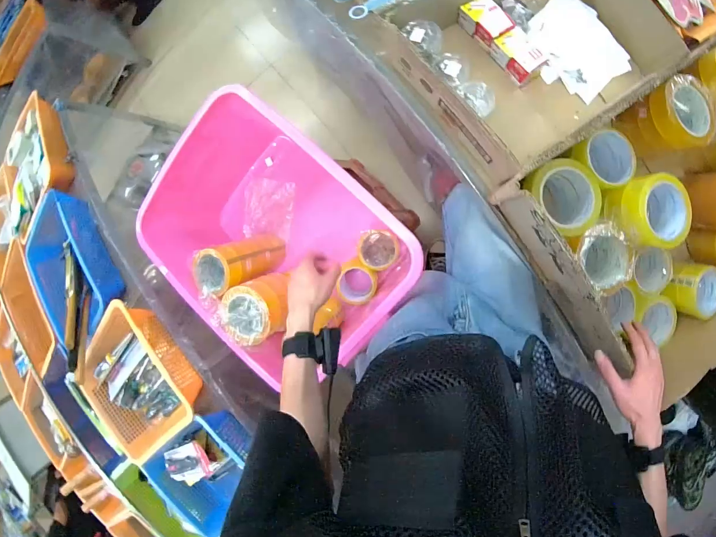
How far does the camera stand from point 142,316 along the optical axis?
643mm

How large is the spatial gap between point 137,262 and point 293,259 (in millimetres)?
809

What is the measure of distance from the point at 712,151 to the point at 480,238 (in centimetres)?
43.0

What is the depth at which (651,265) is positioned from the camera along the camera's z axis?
1.414ft

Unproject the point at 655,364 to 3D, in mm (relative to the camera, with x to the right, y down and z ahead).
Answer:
(371, 116, 324)

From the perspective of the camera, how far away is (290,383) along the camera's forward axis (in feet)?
1.411

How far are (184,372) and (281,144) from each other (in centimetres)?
56.3

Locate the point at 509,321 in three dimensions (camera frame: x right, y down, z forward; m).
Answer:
(0.214, 0.074, 0.473)

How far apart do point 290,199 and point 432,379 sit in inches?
24.99

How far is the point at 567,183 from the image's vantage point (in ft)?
1.434

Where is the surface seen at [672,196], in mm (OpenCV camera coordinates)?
(407, -108, 331)

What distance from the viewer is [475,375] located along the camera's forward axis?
13.52 inches

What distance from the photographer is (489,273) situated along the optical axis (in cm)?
54.0

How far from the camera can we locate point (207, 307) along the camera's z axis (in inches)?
23.40

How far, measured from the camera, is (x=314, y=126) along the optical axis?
53.61 inches

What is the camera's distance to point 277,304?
0.629 metres

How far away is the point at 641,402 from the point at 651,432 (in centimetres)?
4.2
